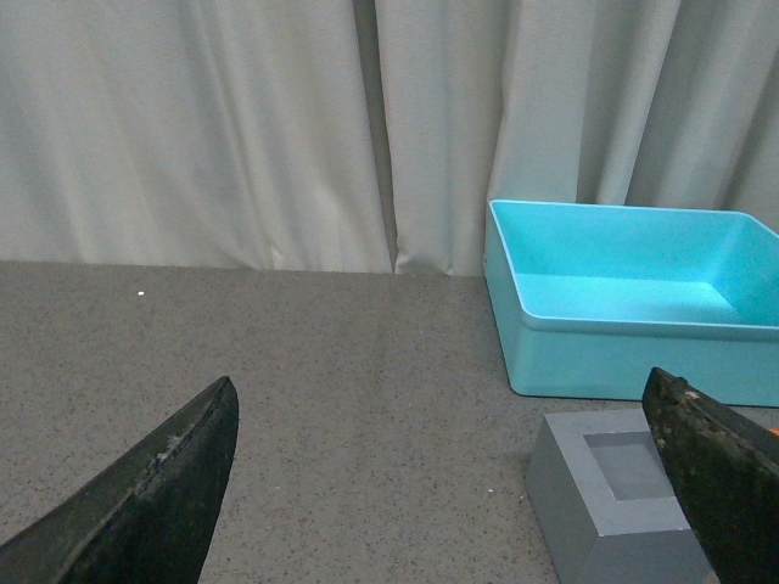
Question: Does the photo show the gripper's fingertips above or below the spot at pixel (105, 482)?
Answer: above

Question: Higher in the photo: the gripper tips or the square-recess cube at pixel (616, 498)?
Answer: the gripper tips

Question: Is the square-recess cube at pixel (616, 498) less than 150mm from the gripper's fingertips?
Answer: no

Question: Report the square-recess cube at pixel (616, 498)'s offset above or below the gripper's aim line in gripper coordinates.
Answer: down by 199mm

